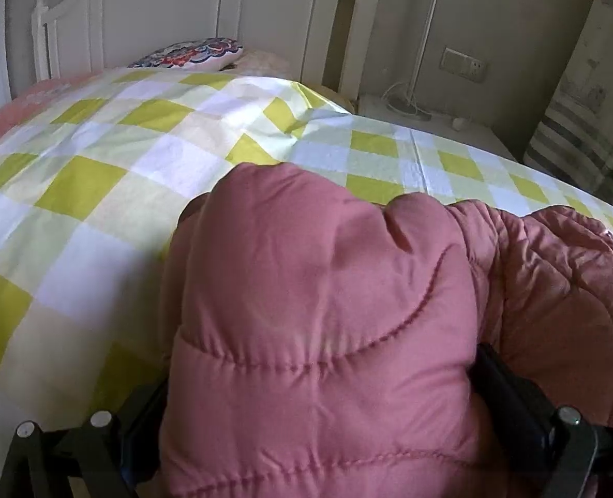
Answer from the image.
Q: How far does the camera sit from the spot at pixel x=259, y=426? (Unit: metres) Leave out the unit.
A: 0.060
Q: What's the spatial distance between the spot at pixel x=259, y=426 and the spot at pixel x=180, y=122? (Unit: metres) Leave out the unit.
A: 0.278
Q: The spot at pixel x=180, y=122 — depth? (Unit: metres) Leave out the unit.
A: 0.265
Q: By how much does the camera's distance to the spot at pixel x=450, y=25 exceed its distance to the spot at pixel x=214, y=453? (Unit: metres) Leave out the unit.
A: 0.789
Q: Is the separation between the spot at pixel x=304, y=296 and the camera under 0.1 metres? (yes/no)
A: yes
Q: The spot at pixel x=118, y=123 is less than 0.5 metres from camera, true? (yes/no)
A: yes
